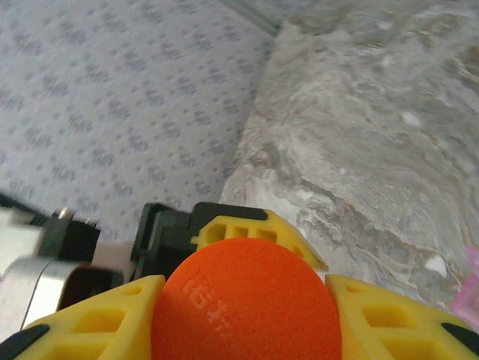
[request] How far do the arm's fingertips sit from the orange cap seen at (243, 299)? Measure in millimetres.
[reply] Around 23 mm.
